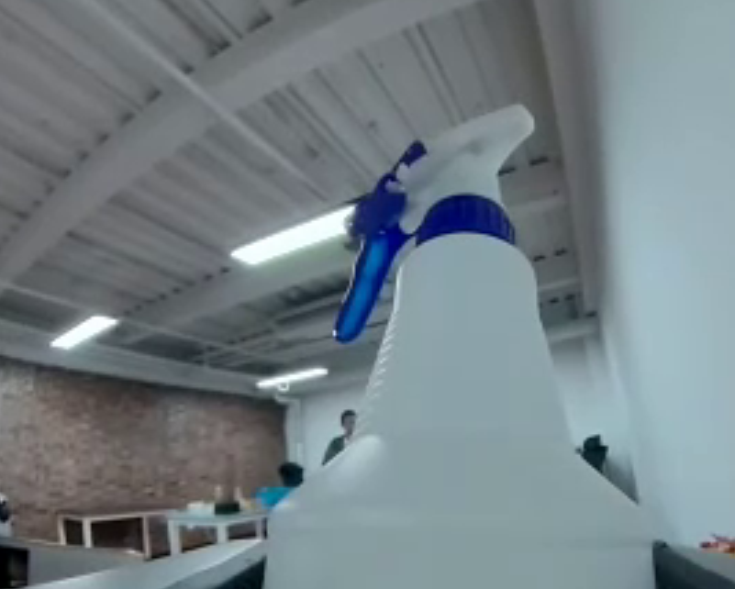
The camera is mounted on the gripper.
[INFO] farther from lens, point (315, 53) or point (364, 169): point (364, 169)
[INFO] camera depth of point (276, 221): 4.1 metres
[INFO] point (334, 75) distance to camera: 2.5 metres
